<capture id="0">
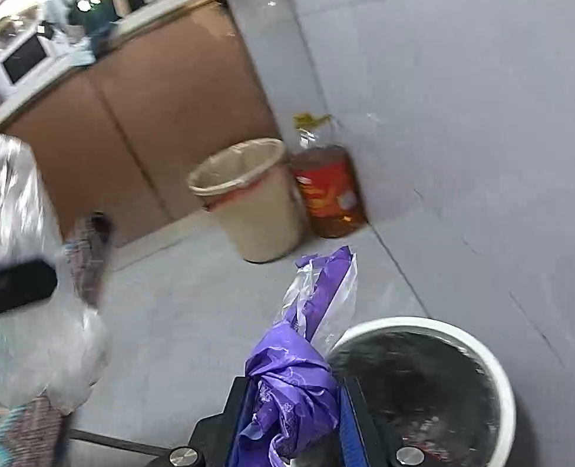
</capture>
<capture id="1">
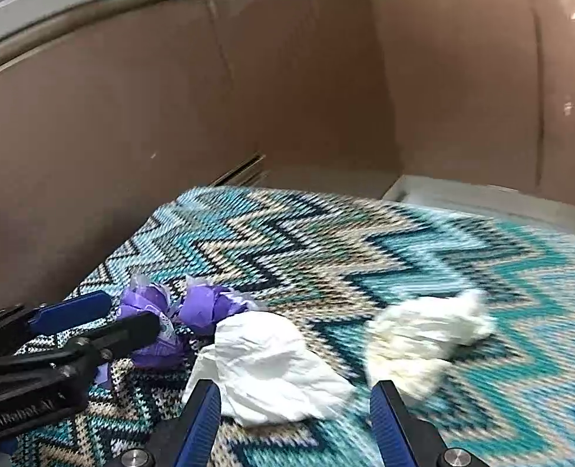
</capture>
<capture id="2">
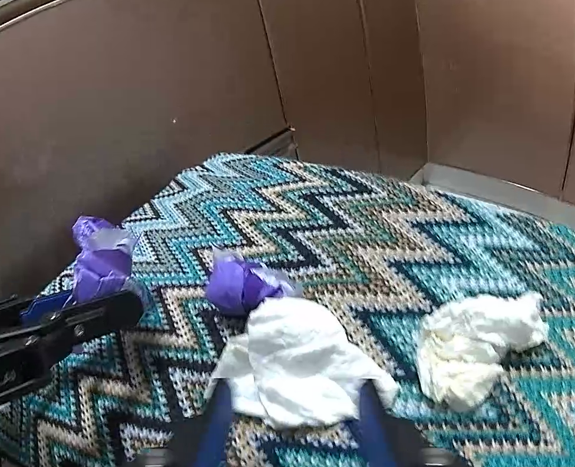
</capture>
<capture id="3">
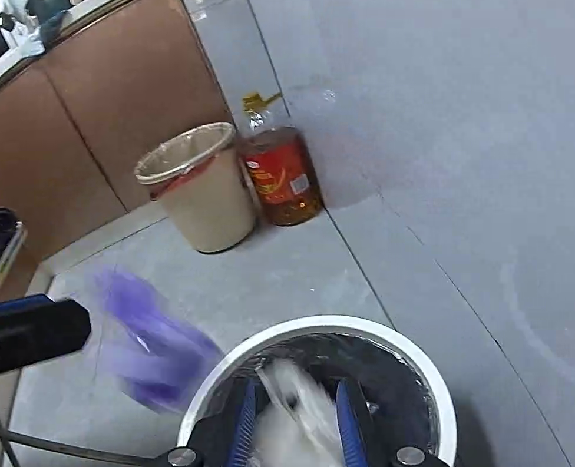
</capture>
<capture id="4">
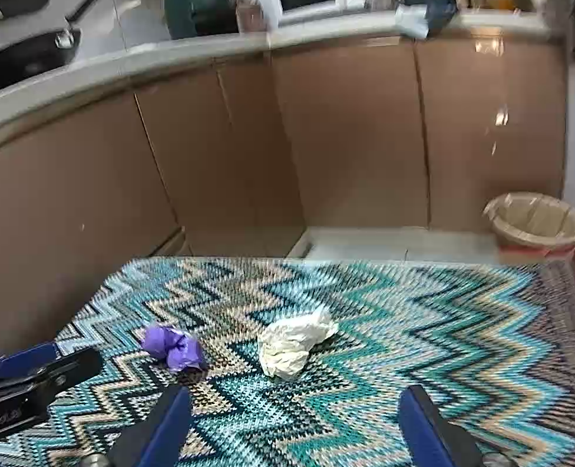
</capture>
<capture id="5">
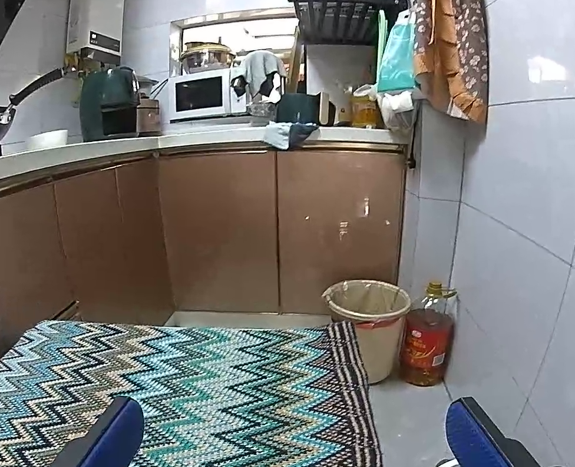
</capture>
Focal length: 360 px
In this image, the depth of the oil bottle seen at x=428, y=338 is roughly 104 centimeters.
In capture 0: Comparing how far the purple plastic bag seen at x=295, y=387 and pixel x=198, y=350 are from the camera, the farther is pixel x=198, y=350.
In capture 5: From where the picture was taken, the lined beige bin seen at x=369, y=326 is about 101 centimeters away.
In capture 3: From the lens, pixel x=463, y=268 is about 27 centimeters away.
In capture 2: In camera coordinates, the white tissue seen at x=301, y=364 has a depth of 15 centimeters.
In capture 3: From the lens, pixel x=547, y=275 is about 16 centimeters away.
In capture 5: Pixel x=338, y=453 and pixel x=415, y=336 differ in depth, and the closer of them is pixel x=338, y=453.
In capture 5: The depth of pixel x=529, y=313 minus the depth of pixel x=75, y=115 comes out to -89 centimeters.
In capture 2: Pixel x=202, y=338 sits 20 centimeters from the camera.
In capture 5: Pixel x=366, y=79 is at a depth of 166 centimeters.
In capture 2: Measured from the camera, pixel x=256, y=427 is 15 centimeters away.
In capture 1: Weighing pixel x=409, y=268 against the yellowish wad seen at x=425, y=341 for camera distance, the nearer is the yellowish wad seen at x=425, y=341.
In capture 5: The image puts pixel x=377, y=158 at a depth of 123 centimeters.
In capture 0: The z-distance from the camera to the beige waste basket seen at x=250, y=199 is 89 centimeters.
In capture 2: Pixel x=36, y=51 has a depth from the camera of 27 centimeters.
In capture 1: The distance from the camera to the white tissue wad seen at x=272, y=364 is 16 centimeters.
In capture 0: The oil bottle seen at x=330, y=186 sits 93 centimeters from the camera.
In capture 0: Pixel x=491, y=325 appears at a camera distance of 41 centimeters.
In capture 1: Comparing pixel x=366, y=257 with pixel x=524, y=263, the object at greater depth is pixel x=366, y=257.
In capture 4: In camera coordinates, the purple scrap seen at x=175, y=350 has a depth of 30 centimeters.
